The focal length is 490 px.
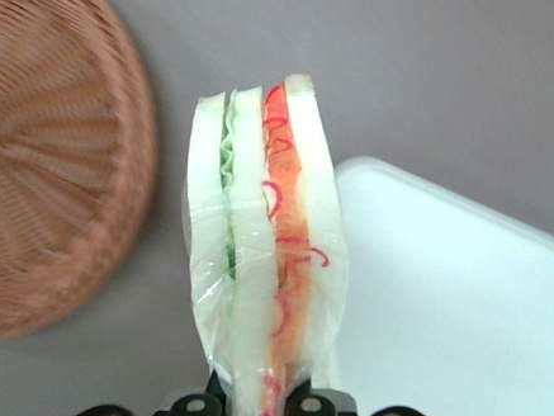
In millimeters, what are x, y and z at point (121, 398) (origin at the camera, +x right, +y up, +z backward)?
(-130, -160, -418)

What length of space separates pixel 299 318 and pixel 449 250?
27.7cm

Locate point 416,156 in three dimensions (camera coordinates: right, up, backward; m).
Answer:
(0.110, 0.040, -0.382)

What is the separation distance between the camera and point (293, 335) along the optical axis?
145 millimetres

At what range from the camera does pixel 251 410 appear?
0.134 metres

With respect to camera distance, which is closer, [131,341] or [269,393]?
[269,393]

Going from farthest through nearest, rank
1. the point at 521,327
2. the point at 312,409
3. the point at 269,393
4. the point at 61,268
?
the point at 521,327
the point at 61,268
the point at 269,393
the point at 312,409

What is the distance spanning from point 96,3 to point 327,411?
0.299 meters

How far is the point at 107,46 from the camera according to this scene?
1.059 feet

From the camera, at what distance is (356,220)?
0.389 m

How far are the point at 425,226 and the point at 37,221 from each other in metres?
0.302

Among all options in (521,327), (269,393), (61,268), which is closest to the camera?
(269,393)

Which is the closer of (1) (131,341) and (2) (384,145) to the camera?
(2) (384,145)

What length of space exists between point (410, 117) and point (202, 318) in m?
0.280

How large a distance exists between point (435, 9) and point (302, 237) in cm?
28.9

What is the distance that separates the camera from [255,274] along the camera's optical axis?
0.151 meters

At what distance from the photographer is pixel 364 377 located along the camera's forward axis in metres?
0.408

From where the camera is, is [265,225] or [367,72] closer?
[265,225]

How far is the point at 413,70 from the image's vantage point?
0.373 m

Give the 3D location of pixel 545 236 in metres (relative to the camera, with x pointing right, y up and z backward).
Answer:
(0.219, -0.023, -0.387)

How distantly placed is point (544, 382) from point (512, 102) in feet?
0.779

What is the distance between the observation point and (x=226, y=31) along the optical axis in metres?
0.374

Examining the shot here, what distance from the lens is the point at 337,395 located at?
0.425ft
